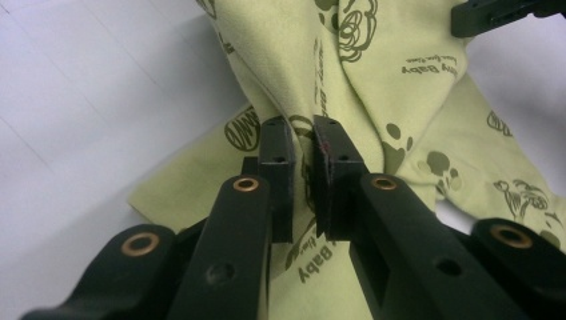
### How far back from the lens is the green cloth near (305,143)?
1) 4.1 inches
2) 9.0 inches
1

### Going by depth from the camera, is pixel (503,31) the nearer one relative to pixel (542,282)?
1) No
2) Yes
1

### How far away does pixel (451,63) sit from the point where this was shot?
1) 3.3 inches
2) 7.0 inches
2

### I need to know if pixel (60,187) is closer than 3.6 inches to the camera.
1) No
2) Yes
1

